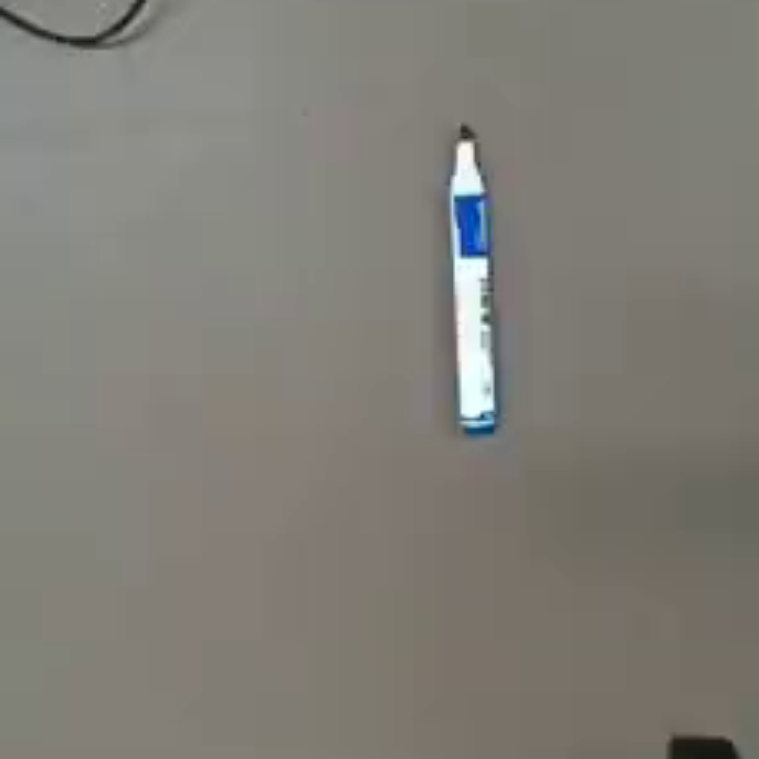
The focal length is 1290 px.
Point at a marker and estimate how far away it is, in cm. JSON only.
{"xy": [468, 190], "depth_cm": 56.7}
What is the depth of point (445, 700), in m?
0.602
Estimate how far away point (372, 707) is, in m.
0.604
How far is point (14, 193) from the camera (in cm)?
58.8
